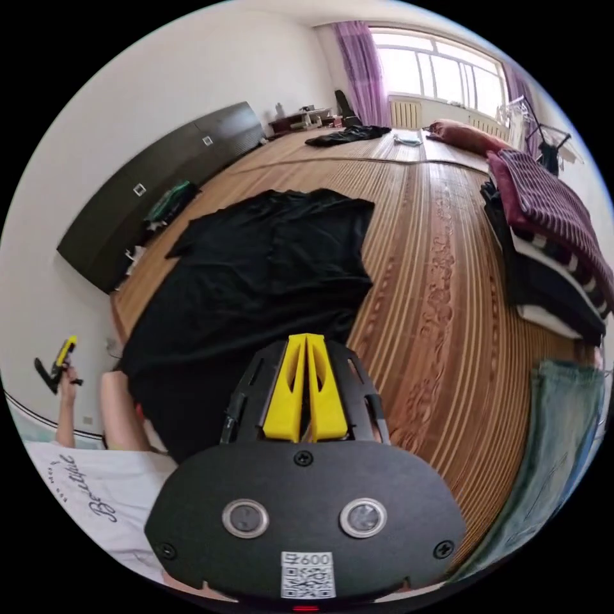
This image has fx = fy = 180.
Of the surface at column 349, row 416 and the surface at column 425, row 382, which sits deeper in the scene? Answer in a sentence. Of the surface at column 349, row 416 and the surface at column 425, row 382, the camera is farther from the surface at column 425, row 382.
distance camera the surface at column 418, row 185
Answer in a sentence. The image puts the surface at column 418, row 185 at a depth of 15.6 inches.
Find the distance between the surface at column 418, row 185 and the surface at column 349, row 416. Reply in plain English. Straight-line distance, the surface at column 418, row 185 to the surface at column 349, row 416: 25.2 inches.
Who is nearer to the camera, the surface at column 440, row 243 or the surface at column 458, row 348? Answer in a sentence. Comparing the surface at column 440, row 243 and the surface at column 458, row 348, the smaller distance from the camera belongs to the surface at column 458, row 348.
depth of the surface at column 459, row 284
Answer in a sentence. Measured from the camera, the surface at column 459, row 284 is 9.3 inches away.
